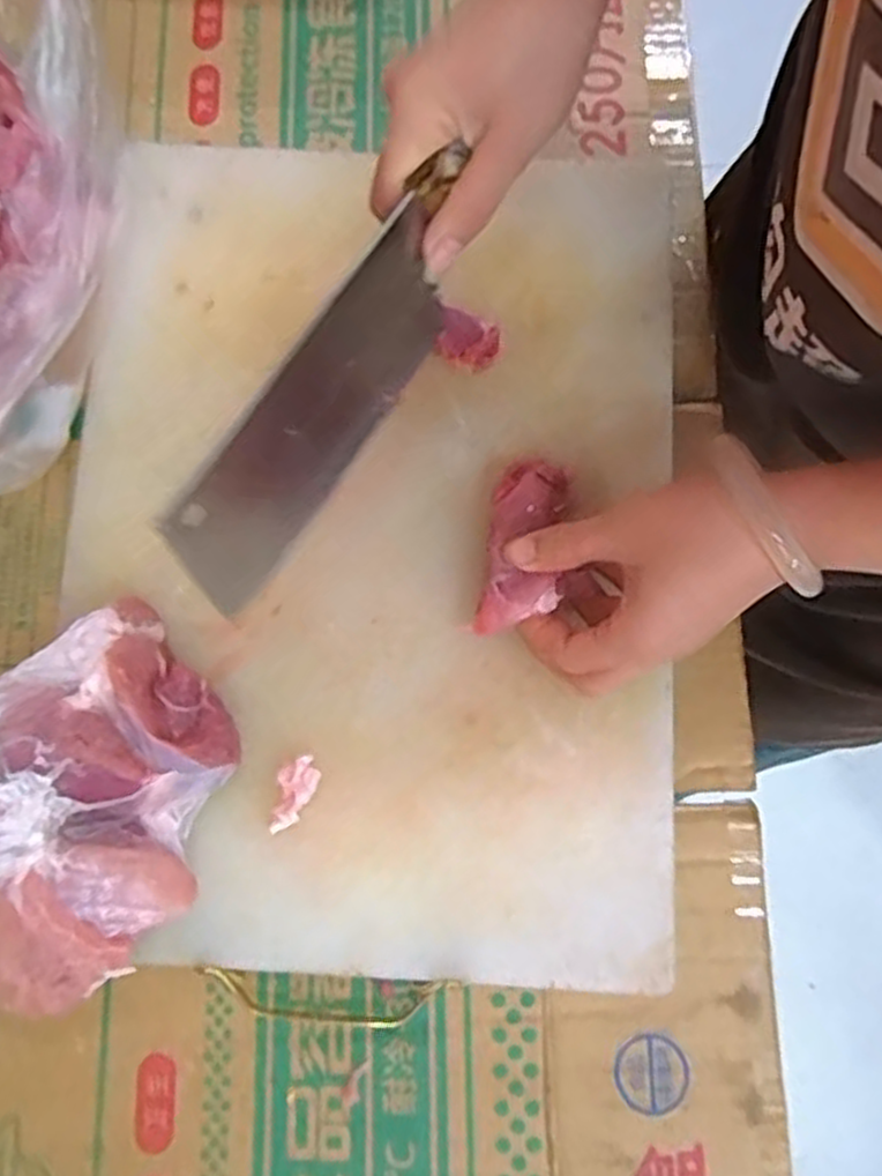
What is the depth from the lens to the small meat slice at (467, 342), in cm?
44.9
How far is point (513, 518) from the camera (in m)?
0.393
